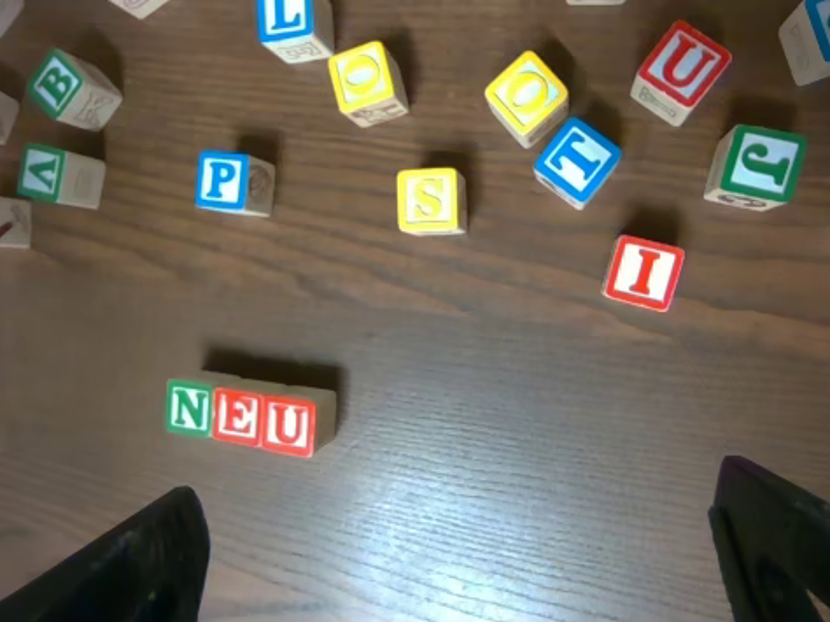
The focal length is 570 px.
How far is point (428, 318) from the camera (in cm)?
31.4
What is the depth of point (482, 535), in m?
0.314
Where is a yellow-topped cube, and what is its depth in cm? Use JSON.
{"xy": [429, 186], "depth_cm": 27.9}
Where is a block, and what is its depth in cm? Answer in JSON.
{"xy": [685, 63], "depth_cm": 25.2}
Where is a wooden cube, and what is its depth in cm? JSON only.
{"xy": [74, 93], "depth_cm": 32.0}
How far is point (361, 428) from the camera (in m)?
0.326
